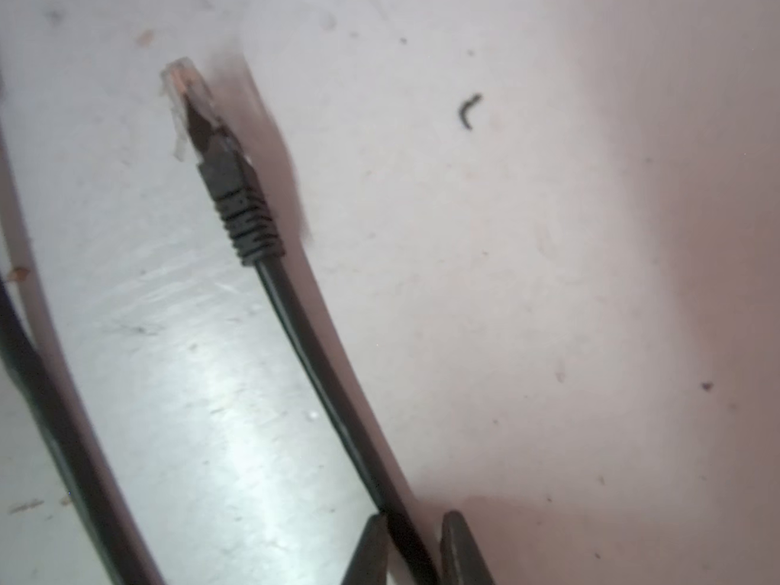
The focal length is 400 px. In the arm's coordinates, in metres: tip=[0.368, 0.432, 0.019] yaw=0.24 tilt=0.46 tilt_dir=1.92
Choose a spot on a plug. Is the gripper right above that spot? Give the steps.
Plug: pixel (199, 115)
Spot straight below the gripper: (405, 528)
Error right in the picture ≈ -0.048 m
Error up in the picture ≈ 0.094 m
Picture right, in the arm's axes = (cos(yaw), sin(yaw)) = (cos(0.24), sin(0.24)) = (0.971, 0.238)
Picture up, in the arm's axes = (-sin(yaw), cos(yaw)) = (-0.238, 0.971)
Move = error right × picture right + error up × picture up = -0.048 × (0.971, 0.238) + 0.094 × (-0.238, 0.971) = (-0.069, 0.080) m
New position = tip + move = (0.368, 0.432) + (-0.069, 0.080) = (0.299, 0.512) m
Distance to move = √((-0.069)² + 0.080²) = 0.106 m
Lined up (within 0.02 m)? 0.106 ≥ 0.02, so no
